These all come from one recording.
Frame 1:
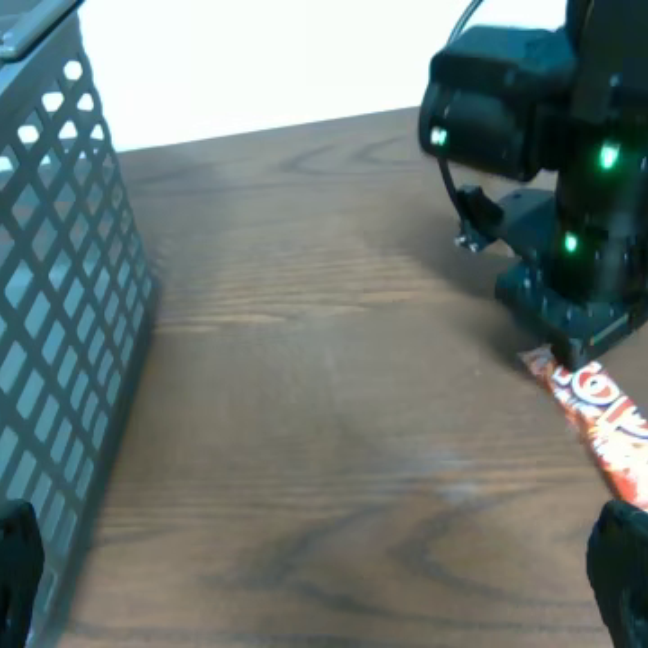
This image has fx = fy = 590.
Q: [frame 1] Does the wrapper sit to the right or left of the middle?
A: right
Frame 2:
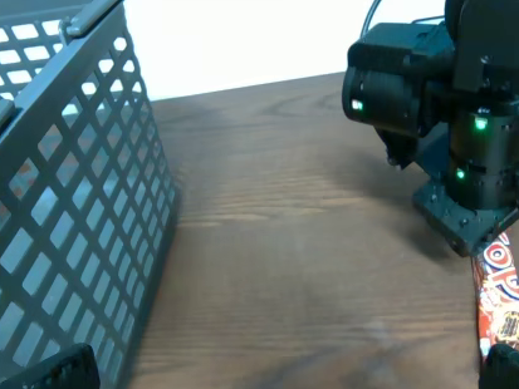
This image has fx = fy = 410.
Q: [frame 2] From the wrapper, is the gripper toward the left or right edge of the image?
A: left
